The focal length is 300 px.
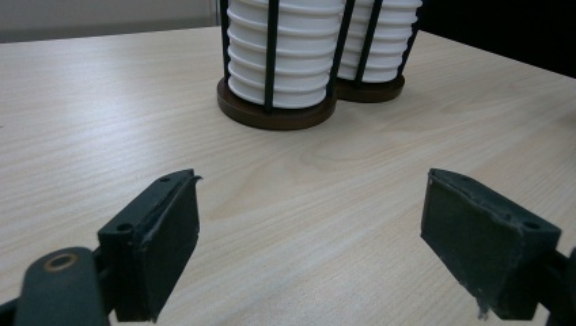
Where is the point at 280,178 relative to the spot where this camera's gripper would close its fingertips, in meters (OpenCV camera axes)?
(-0.014, 0.002, 0.075)

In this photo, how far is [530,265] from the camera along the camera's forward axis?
63 mm

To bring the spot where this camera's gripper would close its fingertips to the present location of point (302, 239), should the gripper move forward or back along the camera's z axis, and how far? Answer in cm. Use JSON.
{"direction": "forward", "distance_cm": 4.0}

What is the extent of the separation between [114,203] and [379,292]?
5.68 inches

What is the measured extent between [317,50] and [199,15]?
1627mm

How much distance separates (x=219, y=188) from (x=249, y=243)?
44mm

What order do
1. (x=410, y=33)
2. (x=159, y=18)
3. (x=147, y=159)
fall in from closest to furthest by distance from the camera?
(x=147, y=159) < (x=410, y=33) < (x=159, y=18)

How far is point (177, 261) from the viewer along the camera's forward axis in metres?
0.080

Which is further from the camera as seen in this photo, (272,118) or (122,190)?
(272,118)

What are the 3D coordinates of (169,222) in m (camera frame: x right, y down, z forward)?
(-0.030, 0.015, 0.074)

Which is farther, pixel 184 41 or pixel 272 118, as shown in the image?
pixel 184 41

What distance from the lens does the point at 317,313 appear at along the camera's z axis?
0.409 ft

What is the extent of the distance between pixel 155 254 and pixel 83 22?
1.619m

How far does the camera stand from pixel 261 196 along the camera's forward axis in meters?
0.175

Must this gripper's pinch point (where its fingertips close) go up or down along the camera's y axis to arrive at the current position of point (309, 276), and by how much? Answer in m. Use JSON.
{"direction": "down", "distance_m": 0.045}

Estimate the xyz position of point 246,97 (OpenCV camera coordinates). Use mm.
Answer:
(-32, -52, 230)

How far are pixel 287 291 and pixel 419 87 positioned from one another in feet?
0.941

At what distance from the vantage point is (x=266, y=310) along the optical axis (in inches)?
4.87

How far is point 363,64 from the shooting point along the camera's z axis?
0.264m

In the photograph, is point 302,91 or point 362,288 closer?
point 362,288

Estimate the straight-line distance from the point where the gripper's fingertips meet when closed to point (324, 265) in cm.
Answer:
5.2

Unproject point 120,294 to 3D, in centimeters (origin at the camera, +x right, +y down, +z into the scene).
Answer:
(-3.7, 2.9, 6.4)

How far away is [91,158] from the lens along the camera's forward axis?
0.187 m

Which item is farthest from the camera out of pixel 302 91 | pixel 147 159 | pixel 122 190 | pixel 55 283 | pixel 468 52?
pixel 468 52

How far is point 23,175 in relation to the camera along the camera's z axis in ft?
0.558

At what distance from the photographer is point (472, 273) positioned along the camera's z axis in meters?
0.076

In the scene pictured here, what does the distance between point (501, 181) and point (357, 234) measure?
0.127 metres
